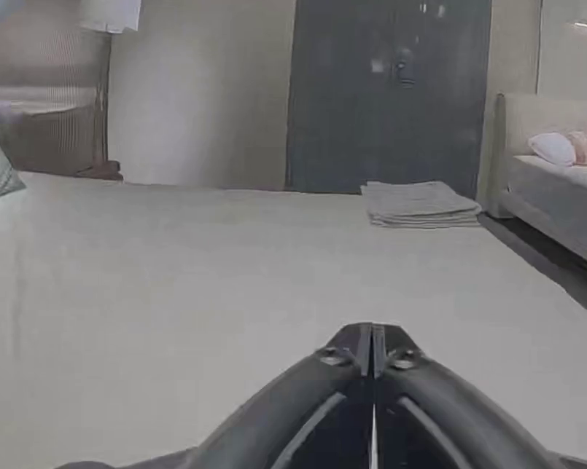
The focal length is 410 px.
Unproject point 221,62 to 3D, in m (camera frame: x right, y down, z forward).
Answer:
(-0.538, -1.157, 2.698)

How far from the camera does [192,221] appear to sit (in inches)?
41.02

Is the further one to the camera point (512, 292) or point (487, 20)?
point (487, 20)

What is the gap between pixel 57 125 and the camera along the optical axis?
221.8 centimetres

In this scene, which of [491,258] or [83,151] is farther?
[83,151]

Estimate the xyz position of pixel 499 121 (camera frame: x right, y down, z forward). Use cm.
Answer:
(147.3, -78.6, 263.9)

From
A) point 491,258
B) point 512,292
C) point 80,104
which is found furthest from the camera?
point 80,104

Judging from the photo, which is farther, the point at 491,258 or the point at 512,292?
the point at 491,258

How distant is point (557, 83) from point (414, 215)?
2.542m

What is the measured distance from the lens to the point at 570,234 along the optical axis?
71.46 inches

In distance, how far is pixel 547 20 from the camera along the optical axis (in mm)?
2418

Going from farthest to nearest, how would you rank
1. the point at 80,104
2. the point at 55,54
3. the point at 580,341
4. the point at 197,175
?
the point at 197,175 > the point at 80,104 > the point at 55,54 > the point at 580,341

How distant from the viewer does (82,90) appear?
240.9 centimetres

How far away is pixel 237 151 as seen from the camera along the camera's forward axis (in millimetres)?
2899

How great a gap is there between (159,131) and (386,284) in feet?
8.358

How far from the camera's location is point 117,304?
25.13 inches

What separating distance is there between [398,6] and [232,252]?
2444 millimetres

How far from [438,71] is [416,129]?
459 millimetres

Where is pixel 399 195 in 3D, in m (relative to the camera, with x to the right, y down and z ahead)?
(0.312, -0.112, 1.188)

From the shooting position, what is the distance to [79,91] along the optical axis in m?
2.376

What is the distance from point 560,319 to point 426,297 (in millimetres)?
230

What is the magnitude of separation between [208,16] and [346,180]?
1.538m

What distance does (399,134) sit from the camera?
2.810m
